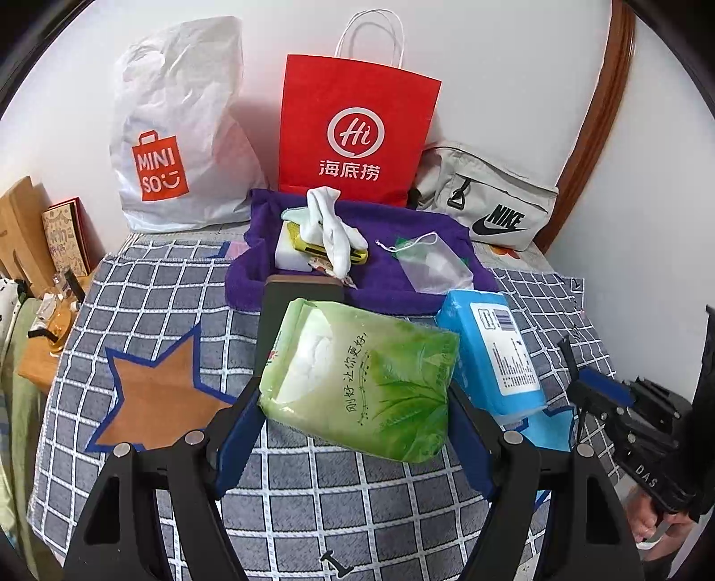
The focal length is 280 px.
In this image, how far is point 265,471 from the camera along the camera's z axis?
199mm

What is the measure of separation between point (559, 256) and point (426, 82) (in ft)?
2.050

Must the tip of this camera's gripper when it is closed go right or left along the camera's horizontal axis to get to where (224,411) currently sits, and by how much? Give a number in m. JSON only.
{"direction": "left", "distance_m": 0.045}

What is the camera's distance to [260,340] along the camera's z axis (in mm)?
217

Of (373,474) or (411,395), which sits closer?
(411,395)

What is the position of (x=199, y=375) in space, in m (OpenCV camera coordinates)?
(-0.154, 0.065, 0.241)

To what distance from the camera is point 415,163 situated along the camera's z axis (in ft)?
1.302

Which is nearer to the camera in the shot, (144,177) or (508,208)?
(144,177)

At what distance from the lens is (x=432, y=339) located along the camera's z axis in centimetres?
10.9

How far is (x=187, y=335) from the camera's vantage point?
265 millimetres

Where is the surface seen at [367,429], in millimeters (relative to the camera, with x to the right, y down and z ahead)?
(5, 44, 94)

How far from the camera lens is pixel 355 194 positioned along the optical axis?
0.432 meters

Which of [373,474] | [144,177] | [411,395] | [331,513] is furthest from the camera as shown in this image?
[144,177]

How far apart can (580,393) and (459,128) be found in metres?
0.542

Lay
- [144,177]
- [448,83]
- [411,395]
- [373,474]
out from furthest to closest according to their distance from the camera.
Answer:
[448,83]
[144,177]
[373,474]
[411,395]

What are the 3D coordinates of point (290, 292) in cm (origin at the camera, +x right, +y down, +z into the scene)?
(-5.9, -1.7, 25.2)

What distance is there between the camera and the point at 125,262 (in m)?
0.298

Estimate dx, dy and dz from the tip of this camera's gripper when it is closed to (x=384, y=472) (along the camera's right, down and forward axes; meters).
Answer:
(0.029, 0.112, 0.087)

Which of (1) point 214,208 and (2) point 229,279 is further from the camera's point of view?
(1) point 214,208

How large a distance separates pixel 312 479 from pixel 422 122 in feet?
1.562

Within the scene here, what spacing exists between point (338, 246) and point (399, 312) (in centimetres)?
10.8

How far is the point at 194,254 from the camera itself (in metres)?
0.340

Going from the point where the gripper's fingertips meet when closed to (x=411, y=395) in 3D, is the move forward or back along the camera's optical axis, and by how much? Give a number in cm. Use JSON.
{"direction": "back", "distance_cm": 3.1}

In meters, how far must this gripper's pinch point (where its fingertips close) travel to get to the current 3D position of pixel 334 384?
0.032

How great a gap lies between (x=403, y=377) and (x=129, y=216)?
49.6 centimetres

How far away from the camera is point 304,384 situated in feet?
0.329

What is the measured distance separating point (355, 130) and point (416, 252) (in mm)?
210
